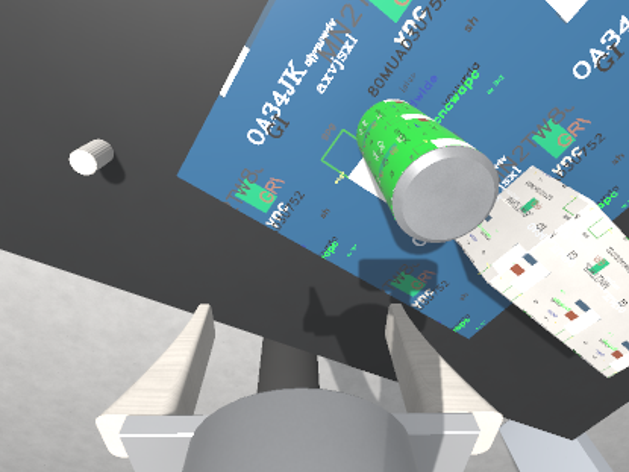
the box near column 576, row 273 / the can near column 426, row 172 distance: 7.6 inches
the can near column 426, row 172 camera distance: 6.7 inches
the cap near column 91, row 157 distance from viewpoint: 10.4 inches
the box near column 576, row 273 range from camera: 11.1 inches
